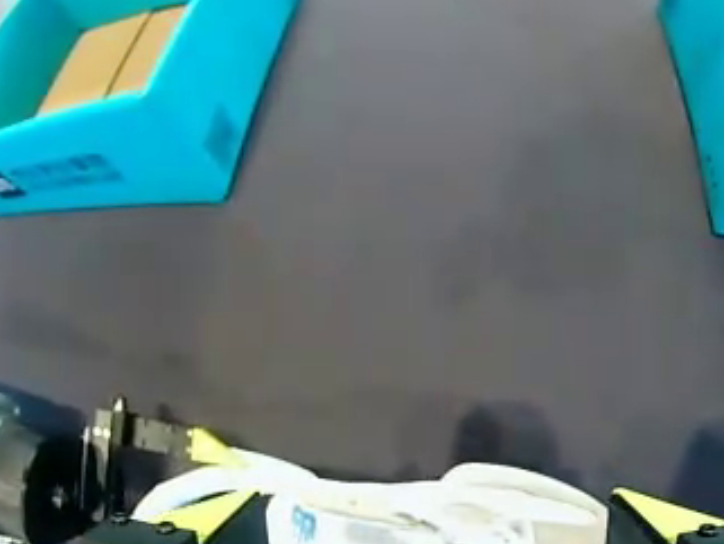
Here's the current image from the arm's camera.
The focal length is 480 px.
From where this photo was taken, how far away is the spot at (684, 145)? About 34.1 cm.
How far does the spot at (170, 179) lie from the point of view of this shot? About 36.4 cm.
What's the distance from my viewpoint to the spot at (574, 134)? About 36.2 cm.
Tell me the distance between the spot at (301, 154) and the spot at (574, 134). About 23.1 cm.
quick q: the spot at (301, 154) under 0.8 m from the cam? Yep.
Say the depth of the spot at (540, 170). About 35.5 cm.
